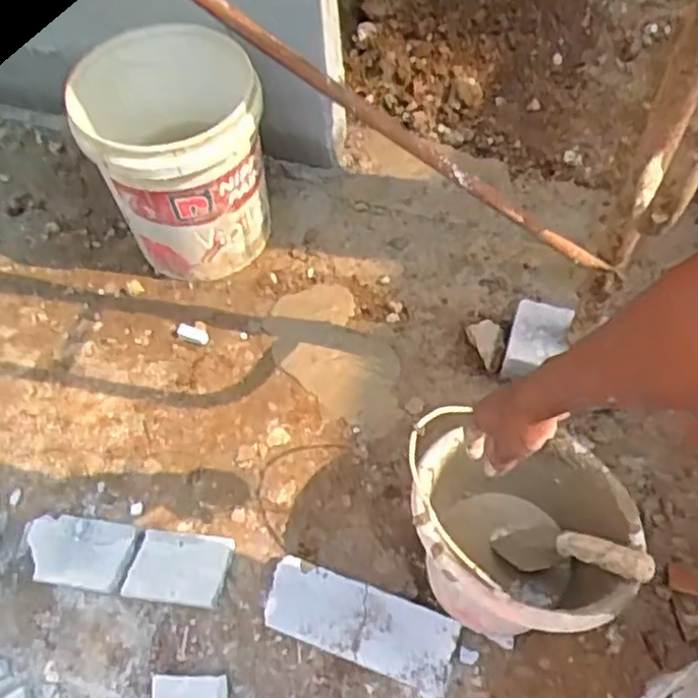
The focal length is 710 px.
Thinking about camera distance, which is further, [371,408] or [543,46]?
[543,46]

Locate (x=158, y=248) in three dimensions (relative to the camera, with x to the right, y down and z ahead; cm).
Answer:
(-38.4, -20.2, 142.8)

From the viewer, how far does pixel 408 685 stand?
3.244ft

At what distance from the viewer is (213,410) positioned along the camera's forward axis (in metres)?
1.265

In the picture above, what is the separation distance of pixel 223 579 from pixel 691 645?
0.708 metres

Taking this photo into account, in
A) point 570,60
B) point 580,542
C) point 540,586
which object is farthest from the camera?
point 570,60

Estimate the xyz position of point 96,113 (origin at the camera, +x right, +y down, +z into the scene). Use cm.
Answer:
(-48.7, -45.4, 136.7)

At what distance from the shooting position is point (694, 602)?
1.080 meters

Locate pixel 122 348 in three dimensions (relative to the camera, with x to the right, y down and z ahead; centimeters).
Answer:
(-44.3, -0.1, 138.9)

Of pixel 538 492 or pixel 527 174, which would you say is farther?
pixel 527 174

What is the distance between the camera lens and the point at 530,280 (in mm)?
1429

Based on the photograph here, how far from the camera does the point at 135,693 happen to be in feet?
3.321

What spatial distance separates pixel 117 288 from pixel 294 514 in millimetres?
680

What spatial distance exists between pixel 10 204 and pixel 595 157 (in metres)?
1.387

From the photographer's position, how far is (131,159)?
120.5 cm

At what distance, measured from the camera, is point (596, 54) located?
5.310 feet

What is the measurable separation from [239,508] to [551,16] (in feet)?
4.241

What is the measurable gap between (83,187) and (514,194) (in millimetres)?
1019

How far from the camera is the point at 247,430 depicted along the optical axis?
4.138ft

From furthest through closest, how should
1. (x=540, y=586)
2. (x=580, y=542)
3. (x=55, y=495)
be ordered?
(x=55, y=495)
(x=540, y=586)
(x=580, y=542)

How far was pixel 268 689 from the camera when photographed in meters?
1.009

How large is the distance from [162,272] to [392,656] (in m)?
0.904

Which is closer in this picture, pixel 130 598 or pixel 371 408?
pixel 130 598
